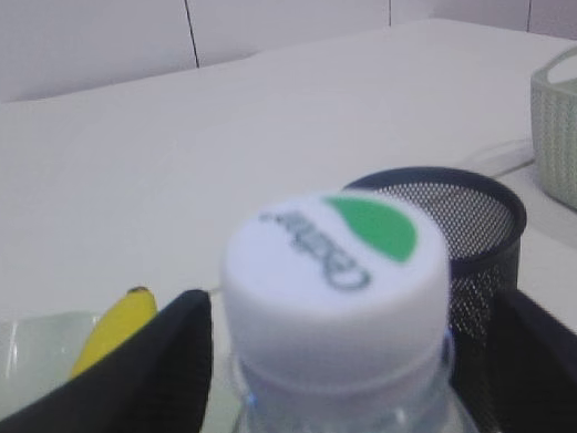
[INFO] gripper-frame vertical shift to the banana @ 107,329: down by 63 millimeters
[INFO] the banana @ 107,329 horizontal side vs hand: left
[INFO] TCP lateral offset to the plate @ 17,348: left by 152 millimeters
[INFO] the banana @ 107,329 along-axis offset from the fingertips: 86 millimeters
